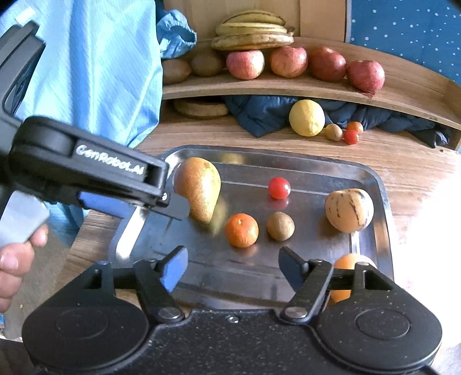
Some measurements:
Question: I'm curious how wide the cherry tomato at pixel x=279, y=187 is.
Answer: around 3 cm

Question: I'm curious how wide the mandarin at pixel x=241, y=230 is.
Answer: around 3 cm

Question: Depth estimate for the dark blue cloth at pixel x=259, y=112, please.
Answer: around 33 cm

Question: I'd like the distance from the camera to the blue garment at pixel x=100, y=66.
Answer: around 25 cm

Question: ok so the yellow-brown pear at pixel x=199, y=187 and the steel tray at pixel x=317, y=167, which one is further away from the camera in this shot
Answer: the steel tray

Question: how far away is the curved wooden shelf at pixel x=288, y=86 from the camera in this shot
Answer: around 31 cm

